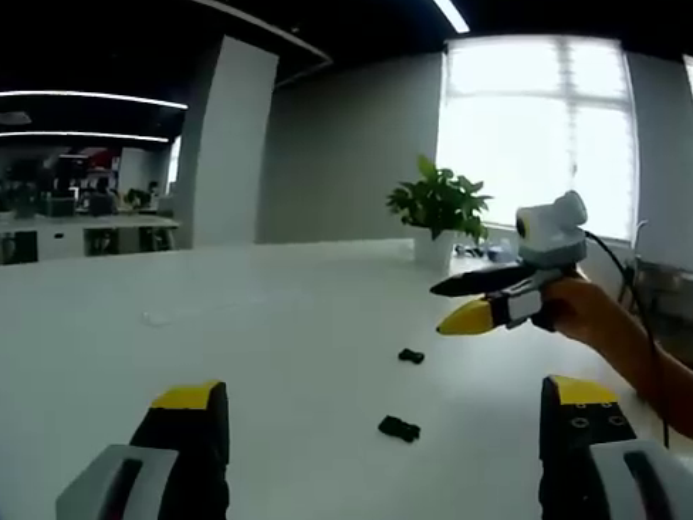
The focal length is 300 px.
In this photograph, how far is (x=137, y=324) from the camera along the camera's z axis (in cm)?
34.3

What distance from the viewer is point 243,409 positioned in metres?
0.225

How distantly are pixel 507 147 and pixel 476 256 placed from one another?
1.387 meters

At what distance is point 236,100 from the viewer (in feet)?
7.994

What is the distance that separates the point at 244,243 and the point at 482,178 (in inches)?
89.08

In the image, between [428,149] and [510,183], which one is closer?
[510,183]

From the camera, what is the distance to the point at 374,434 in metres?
0.210

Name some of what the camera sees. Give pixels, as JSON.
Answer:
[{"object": "white table", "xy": [121, 358]}]

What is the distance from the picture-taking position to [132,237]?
11.503 feet

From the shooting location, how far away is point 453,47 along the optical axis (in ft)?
7.310

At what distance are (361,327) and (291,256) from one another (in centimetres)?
57.1

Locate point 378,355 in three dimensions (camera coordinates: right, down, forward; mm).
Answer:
(37, 116, 348)

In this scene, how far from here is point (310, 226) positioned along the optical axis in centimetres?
345.4

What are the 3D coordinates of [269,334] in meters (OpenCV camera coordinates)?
(-0.104, 0.099, 0.382)

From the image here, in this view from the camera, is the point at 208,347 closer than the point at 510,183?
Yes

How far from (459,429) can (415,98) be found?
292.0cm

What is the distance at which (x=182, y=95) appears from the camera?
144.94 inches

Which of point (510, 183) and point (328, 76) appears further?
point (328, 76)
